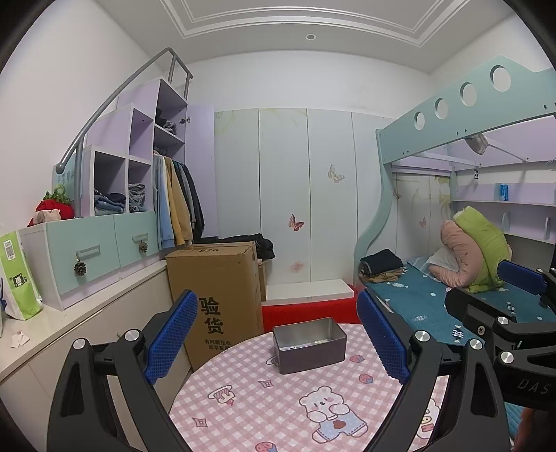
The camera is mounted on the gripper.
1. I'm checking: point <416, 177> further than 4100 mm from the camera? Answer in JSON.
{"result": false}
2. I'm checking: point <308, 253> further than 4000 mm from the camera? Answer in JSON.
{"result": false}
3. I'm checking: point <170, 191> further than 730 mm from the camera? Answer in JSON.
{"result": true}
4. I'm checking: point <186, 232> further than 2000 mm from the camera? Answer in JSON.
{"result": false}
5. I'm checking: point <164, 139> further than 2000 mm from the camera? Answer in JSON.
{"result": false}
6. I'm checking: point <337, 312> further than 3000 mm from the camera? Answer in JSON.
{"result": false}
